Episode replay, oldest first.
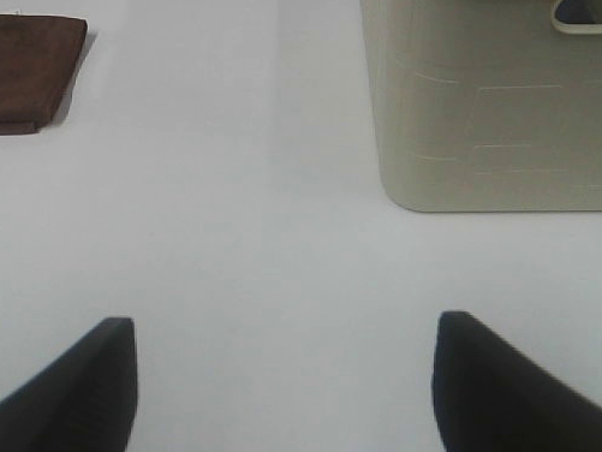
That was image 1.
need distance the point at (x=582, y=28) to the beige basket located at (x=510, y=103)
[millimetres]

about 57mm

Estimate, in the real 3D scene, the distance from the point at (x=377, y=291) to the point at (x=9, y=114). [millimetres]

about 347mm

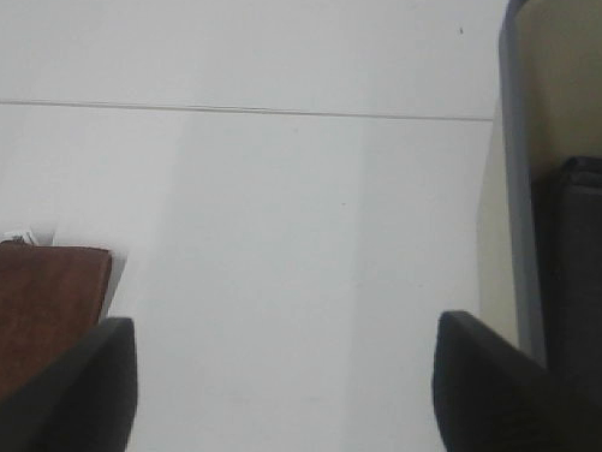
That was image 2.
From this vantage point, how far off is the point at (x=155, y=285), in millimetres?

about 470mm

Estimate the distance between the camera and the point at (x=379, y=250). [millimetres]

about 467mm

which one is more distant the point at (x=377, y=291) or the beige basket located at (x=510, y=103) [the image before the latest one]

the point at (x=377, y=291)

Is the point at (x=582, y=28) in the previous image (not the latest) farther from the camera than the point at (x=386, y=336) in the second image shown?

no

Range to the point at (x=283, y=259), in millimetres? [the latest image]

about 470mm

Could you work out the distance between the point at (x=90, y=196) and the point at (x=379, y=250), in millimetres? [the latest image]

about 249mm

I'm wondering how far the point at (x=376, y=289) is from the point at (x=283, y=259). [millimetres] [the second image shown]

about 75mm

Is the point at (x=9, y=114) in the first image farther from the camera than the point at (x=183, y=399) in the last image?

yes

